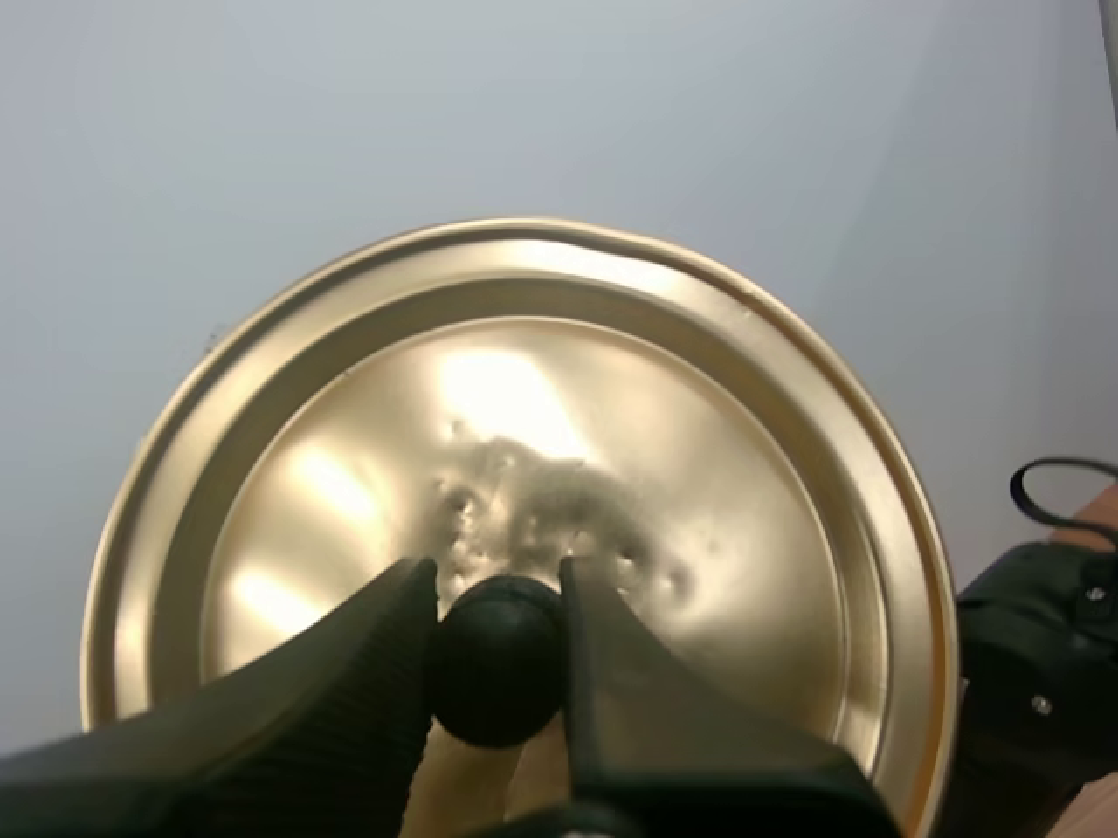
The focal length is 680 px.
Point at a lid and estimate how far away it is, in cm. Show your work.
Location: (486, 397)
Edges: (141, 449), (941, 555)
Span in the image = √((941 − 141)² + (555 − 449)²) = 807 px
True span ≈ 16.1 cm
Distance from the camera = focal length × true span ÷ span in the image = 680 × 16.1 ÷ 807 = 13.6 cm
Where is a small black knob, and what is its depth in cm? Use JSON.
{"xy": [495, 667], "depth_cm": 11.1}
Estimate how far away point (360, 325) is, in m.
0.144
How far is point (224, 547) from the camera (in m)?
0.145
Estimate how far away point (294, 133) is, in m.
0.397
